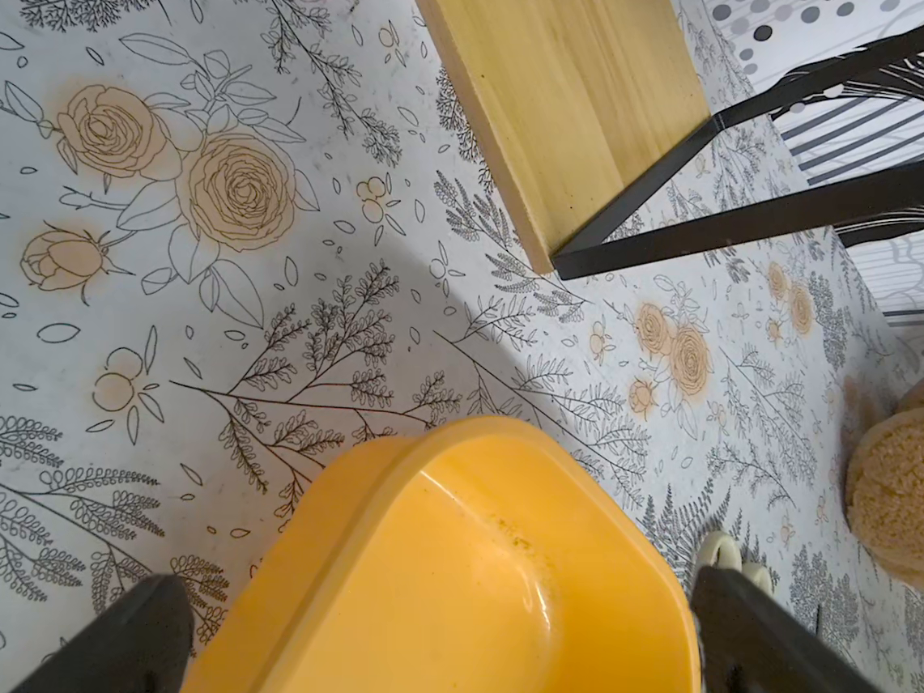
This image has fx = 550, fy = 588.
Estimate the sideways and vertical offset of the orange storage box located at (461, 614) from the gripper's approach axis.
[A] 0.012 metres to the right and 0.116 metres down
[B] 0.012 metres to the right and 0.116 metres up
A
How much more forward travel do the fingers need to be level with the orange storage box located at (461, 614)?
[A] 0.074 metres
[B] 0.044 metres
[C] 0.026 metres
A
